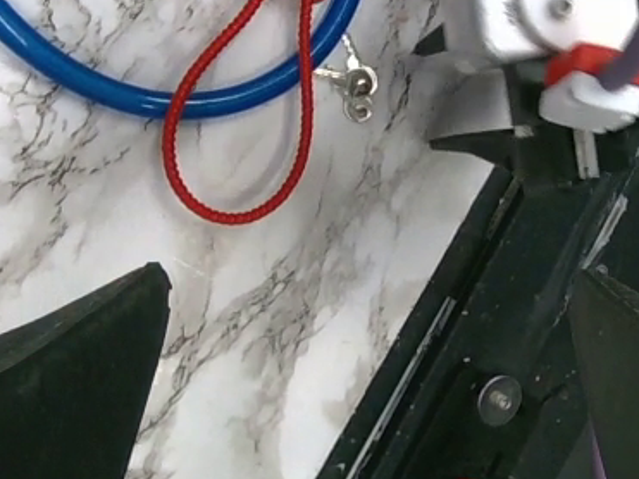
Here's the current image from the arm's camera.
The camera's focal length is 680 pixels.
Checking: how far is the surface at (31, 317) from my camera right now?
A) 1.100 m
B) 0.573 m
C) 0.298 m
C)
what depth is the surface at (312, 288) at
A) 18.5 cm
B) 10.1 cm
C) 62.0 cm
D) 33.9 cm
D)
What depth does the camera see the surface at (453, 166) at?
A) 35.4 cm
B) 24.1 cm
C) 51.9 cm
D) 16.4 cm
A)
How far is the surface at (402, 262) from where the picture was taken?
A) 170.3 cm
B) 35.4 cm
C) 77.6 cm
B)
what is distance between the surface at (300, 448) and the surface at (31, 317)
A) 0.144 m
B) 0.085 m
A)
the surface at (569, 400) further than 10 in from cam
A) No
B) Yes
B)
